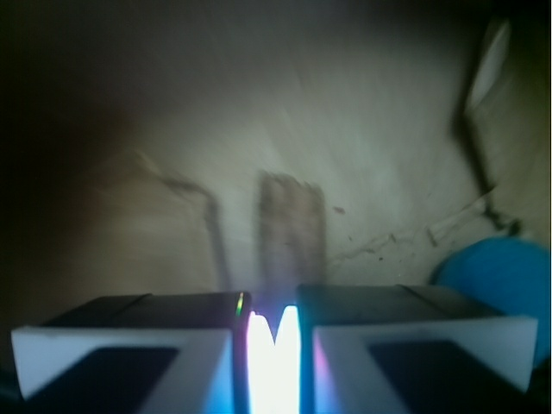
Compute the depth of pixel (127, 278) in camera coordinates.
0.094 m
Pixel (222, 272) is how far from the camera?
0.096 m
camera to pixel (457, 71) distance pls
0.105 m
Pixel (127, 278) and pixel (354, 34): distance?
0.120 m
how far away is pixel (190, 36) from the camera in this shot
0.088 m
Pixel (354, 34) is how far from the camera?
0.103 m
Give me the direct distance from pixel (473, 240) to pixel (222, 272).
0.092 m
